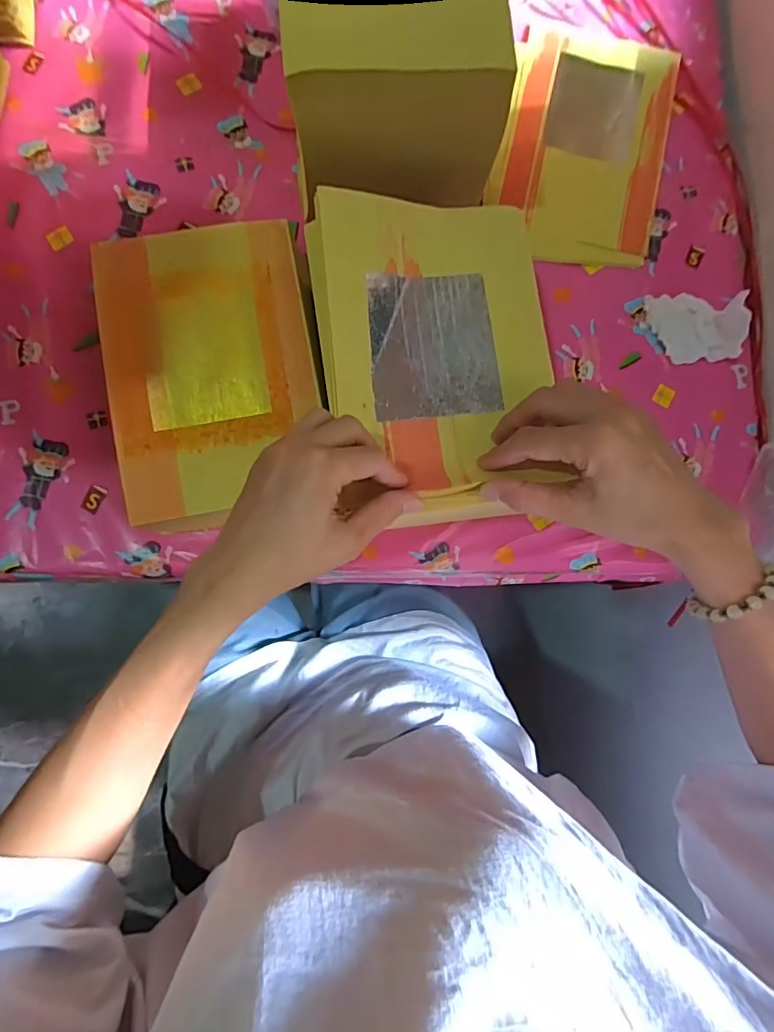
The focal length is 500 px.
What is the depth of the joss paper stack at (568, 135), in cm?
50.3
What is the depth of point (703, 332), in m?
0.48
